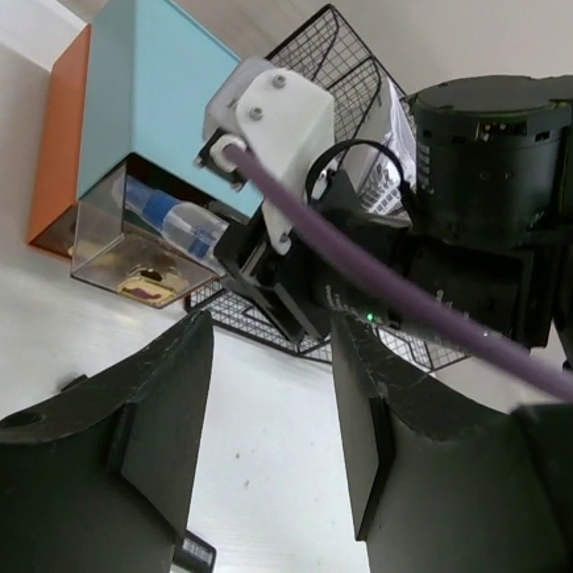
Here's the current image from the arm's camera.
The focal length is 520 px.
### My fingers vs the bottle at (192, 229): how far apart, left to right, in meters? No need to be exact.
0.06 meters to the left.

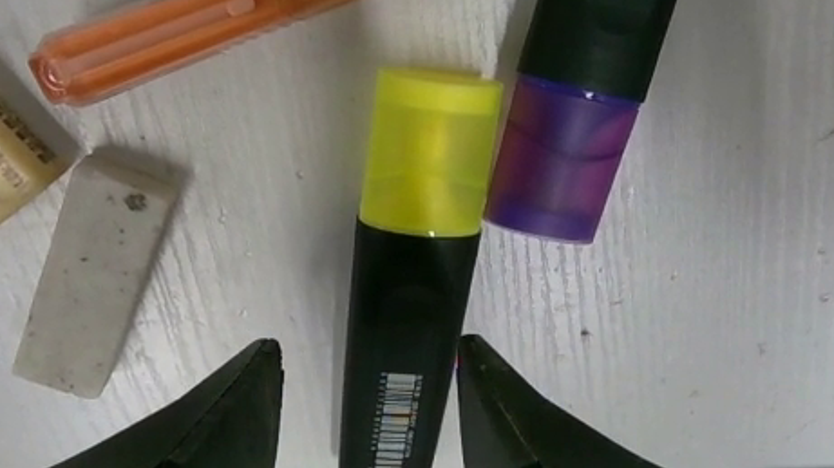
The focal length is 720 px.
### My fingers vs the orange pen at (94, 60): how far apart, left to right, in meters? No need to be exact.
0.05 meters to the left.

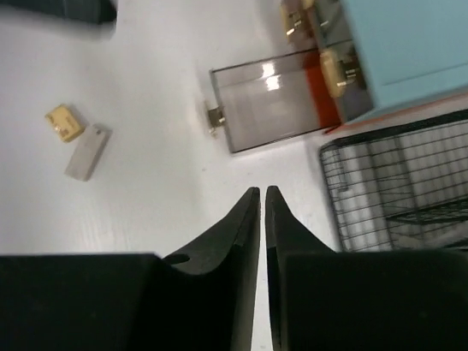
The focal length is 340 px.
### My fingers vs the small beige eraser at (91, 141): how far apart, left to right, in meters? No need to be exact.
0.18 meters to the left.

